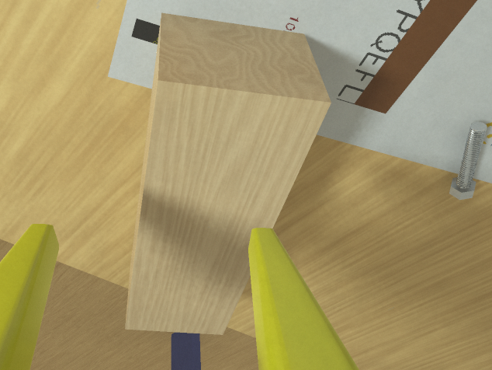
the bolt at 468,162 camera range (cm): 20
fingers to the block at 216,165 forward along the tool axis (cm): 3
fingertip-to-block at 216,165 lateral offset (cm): right by 2
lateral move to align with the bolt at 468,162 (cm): right by 13
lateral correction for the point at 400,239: right
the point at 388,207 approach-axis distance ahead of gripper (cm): 7
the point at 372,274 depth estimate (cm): 27
